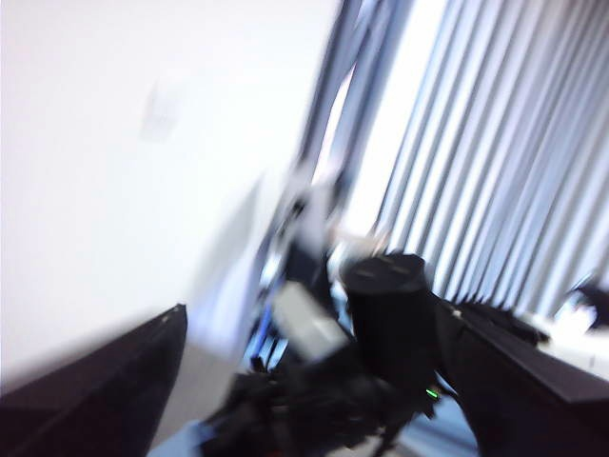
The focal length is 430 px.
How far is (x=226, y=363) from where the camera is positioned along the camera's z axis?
101.7 centimetres

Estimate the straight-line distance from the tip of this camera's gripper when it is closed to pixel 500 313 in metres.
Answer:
0.288

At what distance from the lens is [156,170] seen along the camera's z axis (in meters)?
0.953

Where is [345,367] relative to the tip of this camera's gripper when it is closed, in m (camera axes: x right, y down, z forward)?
(0.022, 0.064, 0.151)

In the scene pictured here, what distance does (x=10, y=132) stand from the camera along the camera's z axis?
2.183 feet

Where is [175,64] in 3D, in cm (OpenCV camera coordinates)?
(-28.1, -34.0, 89.4)

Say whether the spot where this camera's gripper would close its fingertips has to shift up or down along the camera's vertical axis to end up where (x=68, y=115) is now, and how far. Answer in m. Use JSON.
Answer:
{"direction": "up", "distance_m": 0.219}

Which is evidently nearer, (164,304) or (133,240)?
(133,240)

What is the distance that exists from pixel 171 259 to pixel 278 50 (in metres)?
0.621

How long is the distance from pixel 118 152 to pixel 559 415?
90.0cm

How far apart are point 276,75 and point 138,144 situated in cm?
47.9

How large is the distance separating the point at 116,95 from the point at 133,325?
1.776 ft

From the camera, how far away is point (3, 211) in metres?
0.696

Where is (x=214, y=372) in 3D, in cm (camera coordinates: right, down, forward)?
(-21.7, 32.2, 97.0)

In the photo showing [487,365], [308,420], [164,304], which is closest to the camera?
[487,365]

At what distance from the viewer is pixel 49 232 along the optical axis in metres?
0.784

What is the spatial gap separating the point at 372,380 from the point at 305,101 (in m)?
1.206

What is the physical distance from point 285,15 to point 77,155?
26.40 inches

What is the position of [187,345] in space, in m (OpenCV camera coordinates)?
(-0.298, 0.280, 1.043)

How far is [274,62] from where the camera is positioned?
1173 mm

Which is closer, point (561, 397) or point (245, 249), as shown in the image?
point (561, 397)

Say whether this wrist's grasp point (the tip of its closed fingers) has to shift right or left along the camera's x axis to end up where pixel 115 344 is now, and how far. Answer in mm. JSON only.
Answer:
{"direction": "left", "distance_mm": 46}

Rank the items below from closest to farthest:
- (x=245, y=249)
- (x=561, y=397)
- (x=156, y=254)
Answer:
(x=561, y=397)
(x=156, y=254)
(x=245, y=249)

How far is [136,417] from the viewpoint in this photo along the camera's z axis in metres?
0.101

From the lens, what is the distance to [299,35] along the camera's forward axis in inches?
48.38

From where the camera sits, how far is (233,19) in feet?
3.259

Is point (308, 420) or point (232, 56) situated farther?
point (232, 56)
